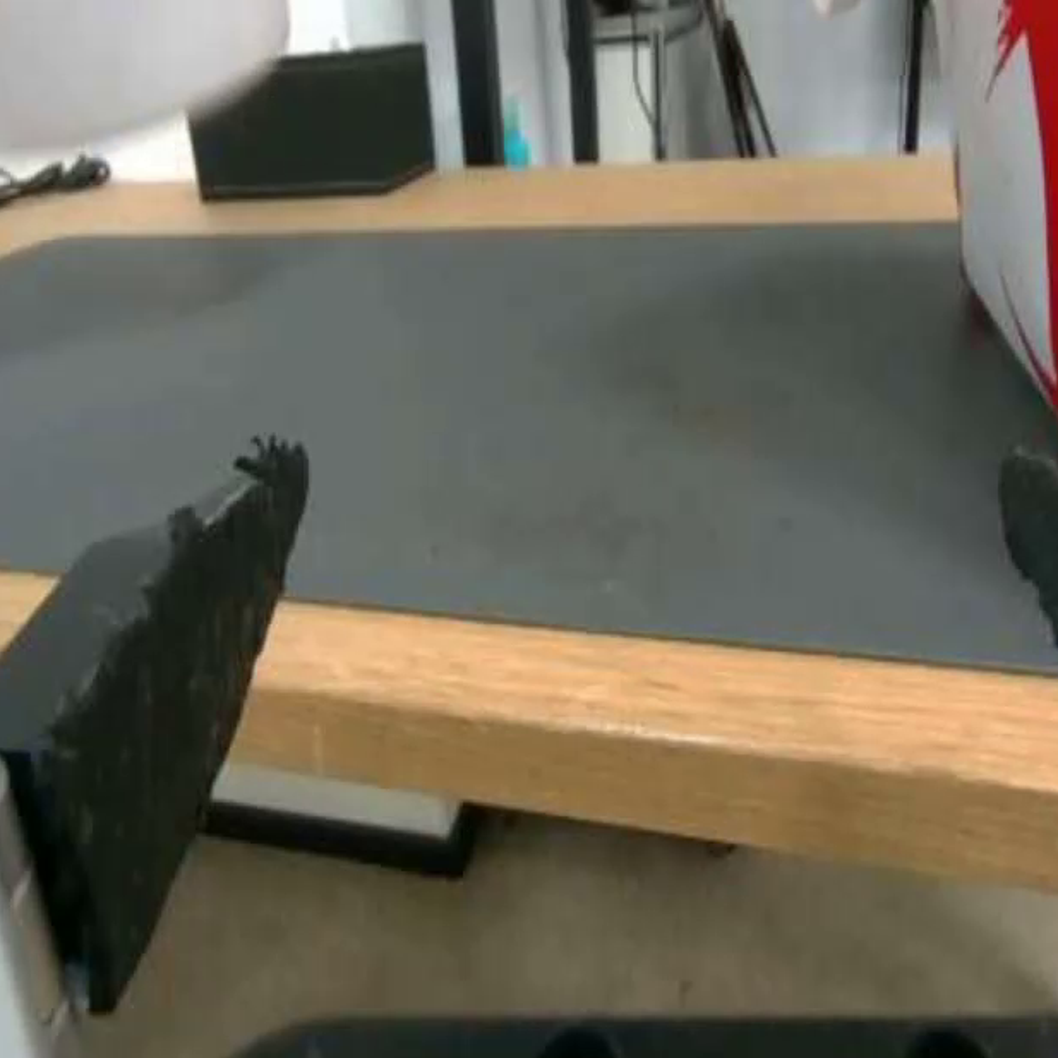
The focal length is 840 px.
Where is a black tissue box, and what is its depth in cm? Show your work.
Location: (338, 124)
Endpoints: (191, 137), (429, 115)
Apparent size = √((429 - 191)² + (137 - 115)²) = 239 px
Actual size ≈ 22.7 cm
Distance from the camera = focal length · actual size / apparent size = 840 · 22.7 / 239 = 79.8 cm
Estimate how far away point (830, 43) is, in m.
2.855
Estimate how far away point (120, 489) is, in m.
0.342
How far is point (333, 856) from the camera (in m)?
1.240
